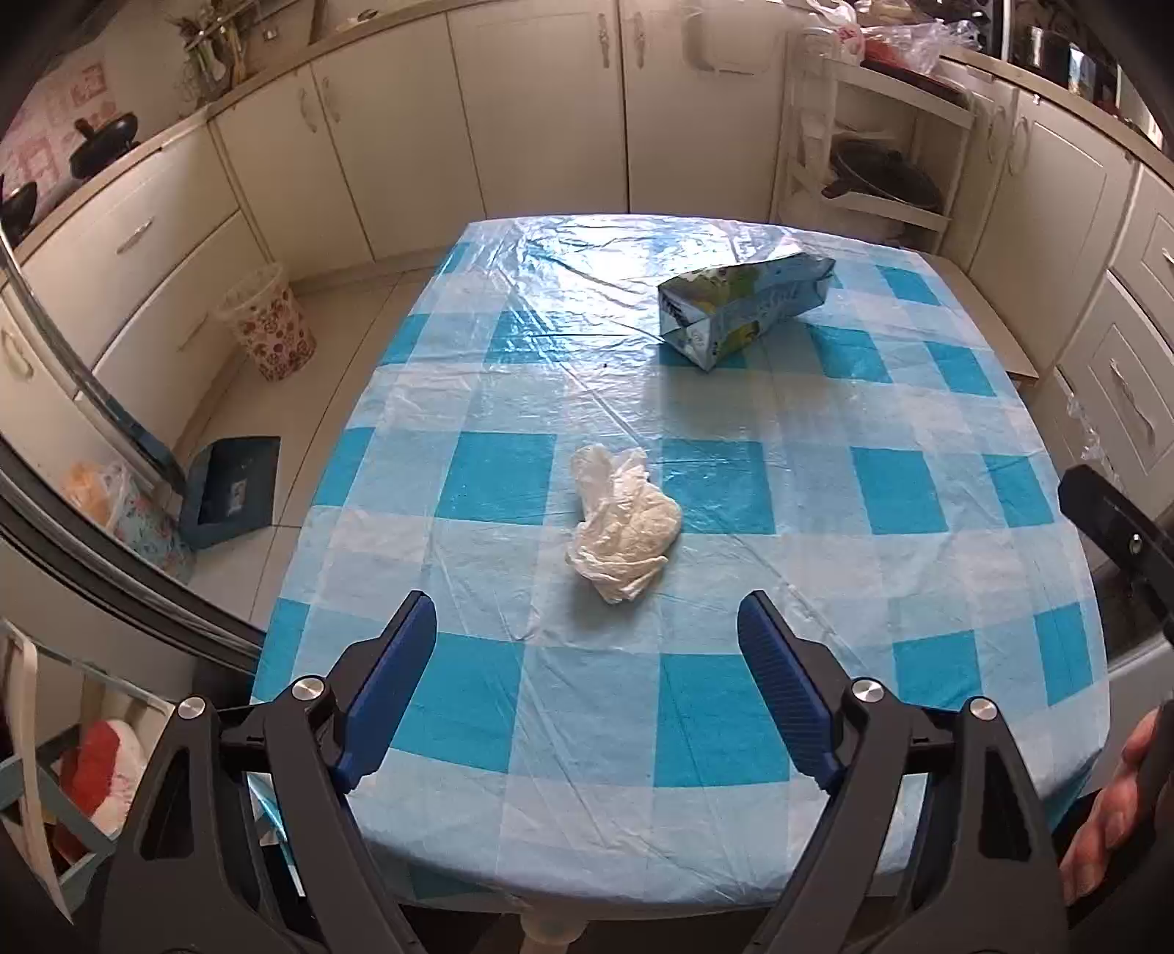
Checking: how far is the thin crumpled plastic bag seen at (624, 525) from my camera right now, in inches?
7.6 in or so.
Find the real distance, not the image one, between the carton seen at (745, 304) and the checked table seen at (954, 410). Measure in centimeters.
About 17.0 cm apart.
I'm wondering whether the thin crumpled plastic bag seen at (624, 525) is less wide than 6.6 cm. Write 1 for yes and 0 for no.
1
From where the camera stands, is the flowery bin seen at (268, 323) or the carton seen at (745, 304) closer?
The carton, it seems.
